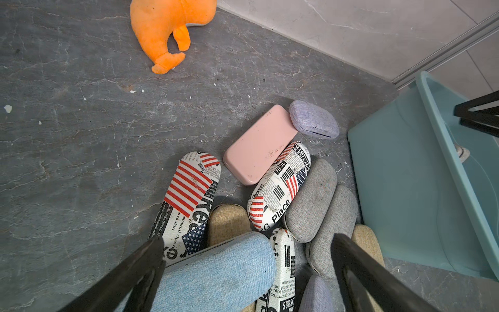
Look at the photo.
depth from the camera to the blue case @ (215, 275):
17.3 centimetres.
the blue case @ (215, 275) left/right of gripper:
Left.
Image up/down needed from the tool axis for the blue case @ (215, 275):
Down.
